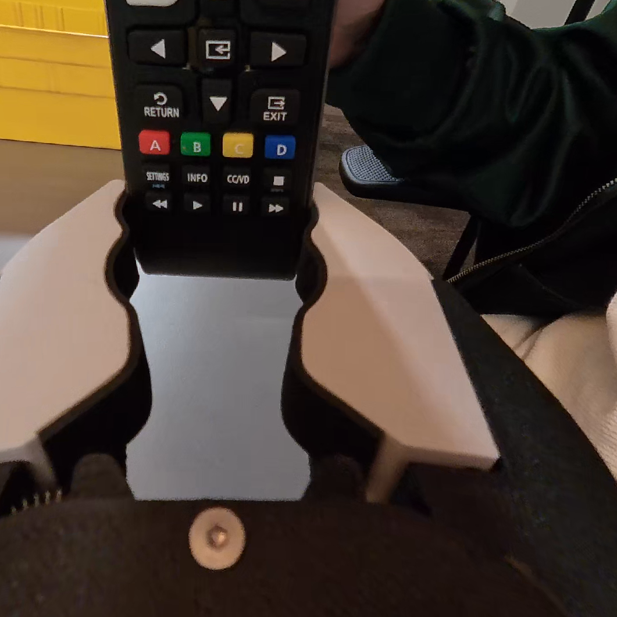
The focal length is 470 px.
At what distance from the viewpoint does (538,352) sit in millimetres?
330

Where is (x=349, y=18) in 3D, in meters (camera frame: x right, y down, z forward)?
(0.020, -0.136, 0.204)

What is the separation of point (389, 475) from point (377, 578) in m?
0.02

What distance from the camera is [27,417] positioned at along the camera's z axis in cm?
6.4

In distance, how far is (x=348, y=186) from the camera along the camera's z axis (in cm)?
35.6

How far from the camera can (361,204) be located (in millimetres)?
1737

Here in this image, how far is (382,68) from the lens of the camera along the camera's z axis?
0.759ft

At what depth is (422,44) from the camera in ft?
0.77

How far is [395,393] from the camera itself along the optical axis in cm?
7.6

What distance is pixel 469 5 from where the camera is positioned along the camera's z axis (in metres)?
0.25

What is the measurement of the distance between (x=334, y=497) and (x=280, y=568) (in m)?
0.01

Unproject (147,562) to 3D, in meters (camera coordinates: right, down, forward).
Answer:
(-0.017, 0.025, 0.052)

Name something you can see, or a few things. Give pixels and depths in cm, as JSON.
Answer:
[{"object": "dark green sleeve", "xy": [513, 96], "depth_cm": 27.3}, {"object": "black remote control", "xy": [217, 47], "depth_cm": 8.1}]

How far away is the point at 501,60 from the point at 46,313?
0.28 meters
